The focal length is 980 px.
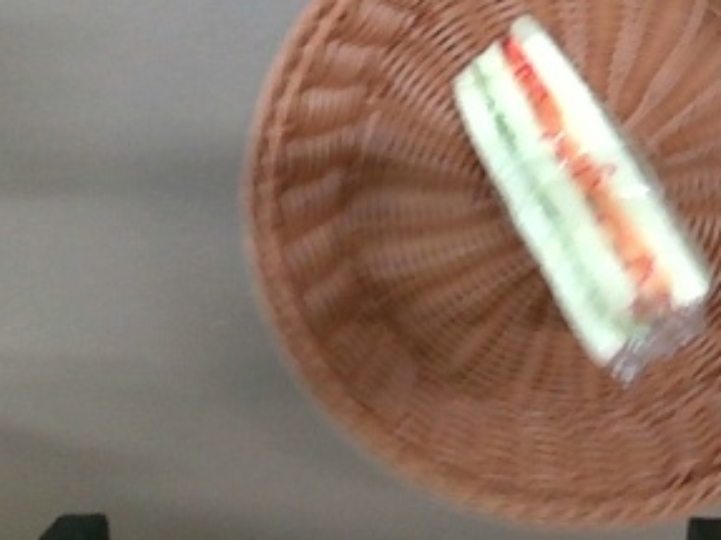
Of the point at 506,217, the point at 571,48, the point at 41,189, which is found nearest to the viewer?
the point at 571,48

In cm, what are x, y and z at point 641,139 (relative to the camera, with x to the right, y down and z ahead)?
(12.7, -5.9, 42.6)

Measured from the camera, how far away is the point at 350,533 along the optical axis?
0.524m

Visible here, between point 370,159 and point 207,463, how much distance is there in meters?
0.185

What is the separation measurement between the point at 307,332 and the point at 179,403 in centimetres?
10.7

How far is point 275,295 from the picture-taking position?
17.25 inches

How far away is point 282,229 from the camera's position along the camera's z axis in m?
0.434

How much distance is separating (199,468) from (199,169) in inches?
6.21

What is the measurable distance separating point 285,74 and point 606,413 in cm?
22.3

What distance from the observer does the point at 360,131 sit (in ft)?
1.481

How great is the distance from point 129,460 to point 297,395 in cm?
9.7

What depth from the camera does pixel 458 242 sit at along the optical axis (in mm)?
461

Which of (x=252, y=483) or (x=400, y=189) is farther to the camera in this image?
(x=252, y=483)

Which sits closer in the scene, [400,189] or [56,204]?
[400,189]

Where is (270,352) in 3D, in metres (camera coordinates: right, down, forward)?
(-0.044, 0.041, 0.501)

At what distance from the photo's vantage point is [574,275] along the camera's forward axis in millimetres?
354

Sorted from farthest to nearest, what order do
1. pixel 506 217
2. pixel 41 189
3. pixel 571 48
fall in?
1. pixel 41 189
2. pixel 506 217
3. pixel 571 48

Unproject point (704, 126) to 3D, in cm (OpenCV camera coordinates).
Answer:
(15.5, -6.5, 42.3)

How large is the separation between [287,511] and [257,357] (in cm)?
8.6

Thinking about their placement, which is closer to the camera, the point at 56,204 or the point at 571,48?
the point at 571,48

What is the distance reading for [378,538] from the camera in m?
0.523

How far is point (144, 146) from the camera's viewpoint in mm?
479

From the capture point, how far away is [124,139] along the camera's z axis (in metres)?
0.480
